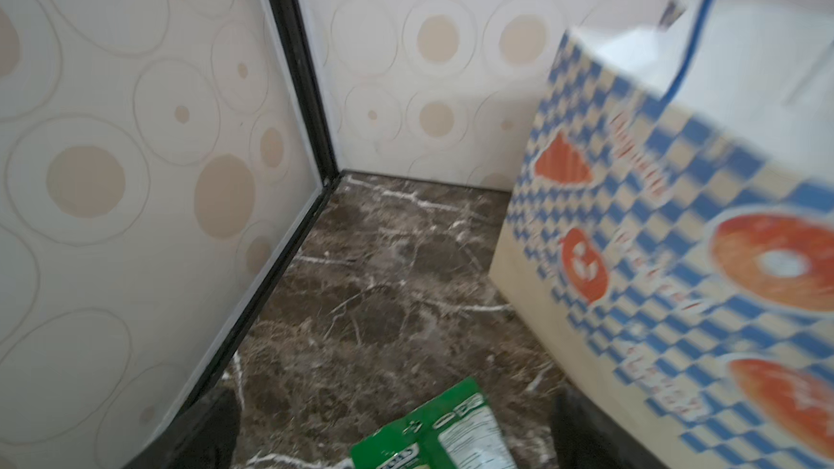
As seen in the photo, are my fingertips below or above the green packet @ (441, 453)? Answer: above
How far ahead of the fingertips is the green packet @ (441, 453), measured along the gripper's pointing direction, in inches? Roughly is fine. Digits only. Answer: 4
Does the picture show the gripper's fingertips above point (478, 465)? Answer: yes
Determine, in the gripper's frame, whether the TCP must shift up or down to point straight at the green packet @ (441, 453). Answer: down
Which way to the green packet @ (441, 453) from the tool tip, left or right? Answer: right
